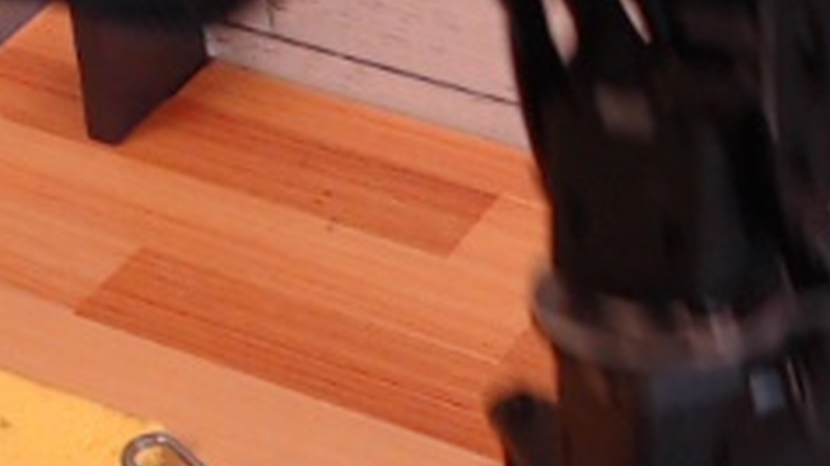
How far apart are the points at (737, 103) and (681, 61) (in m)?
0.017
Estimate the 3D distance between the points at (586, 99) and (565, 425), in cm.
6.2
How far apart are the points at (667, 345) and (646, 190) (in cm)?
2.3
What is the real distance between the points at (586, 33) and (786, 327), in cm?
5.5
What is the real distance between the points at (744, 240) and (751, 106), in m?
0.021
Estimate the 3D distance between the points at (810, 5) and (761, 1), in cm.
1.3
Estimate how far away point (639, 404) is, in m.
0.324
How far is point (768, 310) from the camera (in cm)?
32.2
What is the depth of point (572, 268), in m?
0.324
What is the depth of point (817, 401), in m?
0.339
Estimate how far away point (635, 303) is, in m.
0.321
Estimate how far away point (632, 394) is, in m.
0.324
